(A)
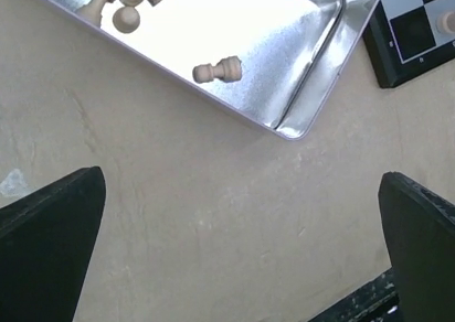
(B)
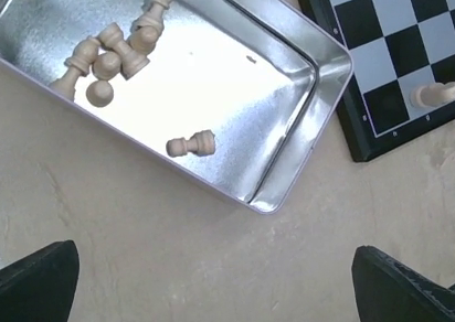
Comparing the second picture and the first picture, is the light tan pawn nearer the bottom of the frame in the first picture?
No
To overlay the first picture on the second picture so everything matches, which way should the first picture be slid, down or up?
Down
